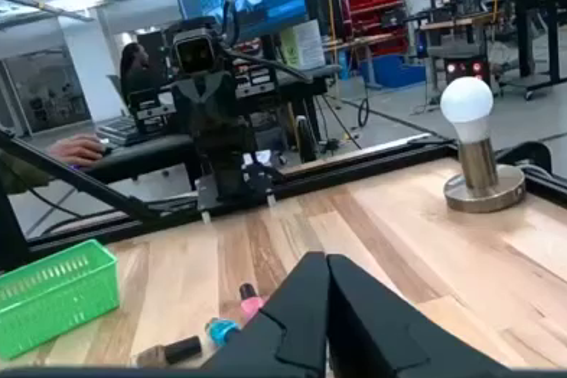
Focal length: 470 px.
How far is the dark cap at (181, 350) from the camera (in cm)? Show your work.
True size ≈ 3.2 cm
Edges: (164, 356), (200, 344)
Apparent size = √((200 − 164)² + (356 − 344)²) = 38 px
Depth = focal length × true size / apparent size = 470 × 3.2 / 38 = 39.6 cm
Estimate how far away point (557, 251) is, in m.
0.45
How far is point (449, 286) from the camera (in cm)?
43.3
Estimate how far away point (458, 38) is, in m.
4.81
